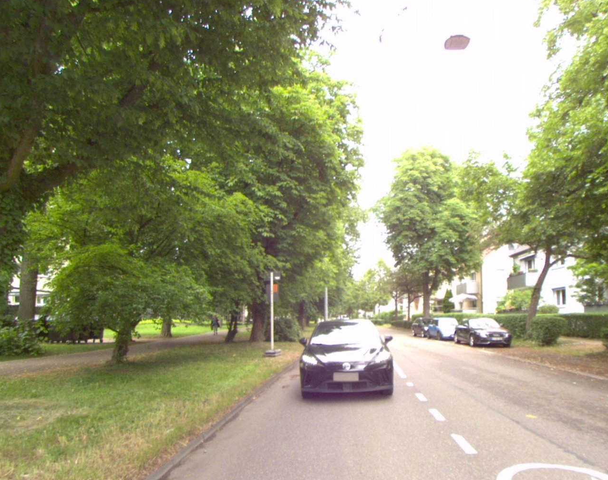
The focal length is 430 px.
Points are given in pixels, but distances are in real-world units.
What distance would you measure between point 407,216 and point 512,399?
1114 inches

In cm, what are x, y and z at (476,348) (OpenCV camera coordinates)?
(808, 498, 1909)

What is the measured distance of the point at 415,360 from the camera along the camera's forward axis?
1495 cm

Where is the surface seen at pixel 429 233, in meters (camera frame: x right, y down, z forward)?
(10.68, -0.44, 36.38)

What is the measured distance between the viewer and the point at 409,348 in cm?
2050

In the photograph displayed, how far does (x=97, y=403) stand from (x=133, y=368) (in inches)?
208

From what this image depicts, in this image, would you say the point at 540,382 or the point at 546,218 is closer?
the point at 540,382

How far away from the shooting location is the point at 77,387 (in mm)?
8995

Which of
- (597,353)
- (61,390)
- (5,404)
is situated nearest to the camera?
(5,404)

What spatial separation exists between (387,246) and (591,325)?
20.3 m

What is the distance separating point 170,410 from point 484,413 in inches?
202

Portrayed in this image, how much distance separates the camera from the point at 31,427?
5703mm

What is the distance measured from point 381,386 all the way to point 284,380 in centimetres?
459

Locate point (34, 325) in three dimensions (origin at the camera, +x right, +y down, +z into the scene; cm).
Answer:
(-566, 185, 950)

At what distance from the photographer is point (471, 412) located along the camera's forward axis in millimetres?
6739

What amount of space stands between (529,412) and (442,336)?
19099 mm

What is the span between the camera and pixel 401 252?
1601 inches

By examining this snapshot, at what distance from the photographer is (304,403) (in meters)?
8.01

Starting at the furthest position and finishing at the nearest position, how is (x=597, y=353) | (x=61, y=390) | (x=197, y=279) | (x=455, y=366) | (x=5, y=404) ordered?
(x=597, y=353) → (x=455, y=366) → (x=197, y=279) → (x=61, y=390) → (x=5, y=404)

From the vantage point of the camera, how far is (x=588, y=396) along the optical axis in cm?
771

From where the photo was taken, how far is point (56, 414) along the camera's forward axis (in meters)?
6.36

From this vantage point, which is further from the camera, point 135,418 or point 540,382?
point 540,382

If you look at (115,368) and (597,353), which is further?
(597,353)
